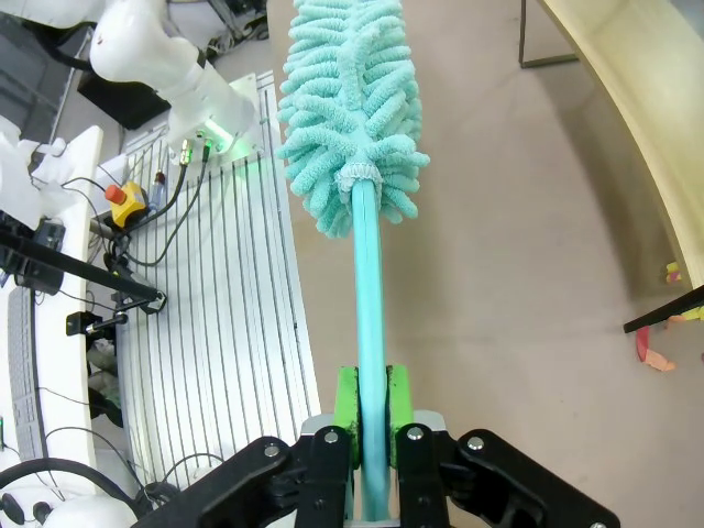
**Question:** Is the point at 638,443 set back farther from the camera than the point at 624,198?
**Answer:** no

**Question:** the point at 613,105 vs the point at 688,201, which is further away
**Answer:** point at 613,105

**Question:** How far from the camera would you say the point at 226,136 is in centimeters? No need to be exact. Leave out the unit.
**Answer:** 75

